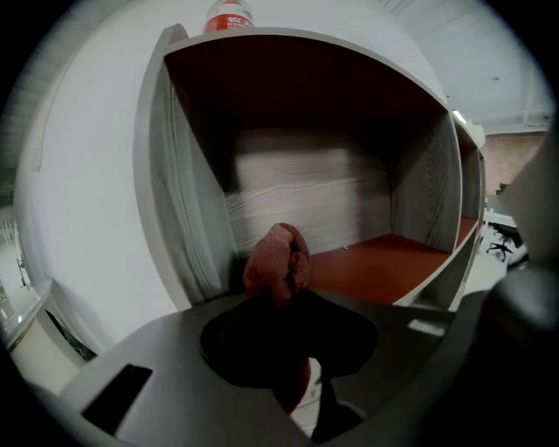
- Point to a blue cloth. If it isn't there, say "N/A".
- N/A
- How far from the camera would you say the shelf at pixel x=188, y=219 is? If it isn't there, say "N/A".
- 77 millimetres.
- Find the wadded red cloth. Give the pixel, then the depth in mm. If it isn't there, say "N/A".
- x=277, y=257, 97 millimetres
- Estimate the true distance between the surface at x=341, y=257 and the surface at x=198, y=235.
- 184 millimetres.
- Next: the surface at x=213, y=283 or the surface at x=370, y=162, which is closer to the camera?
- The surface at x=213, y=283.
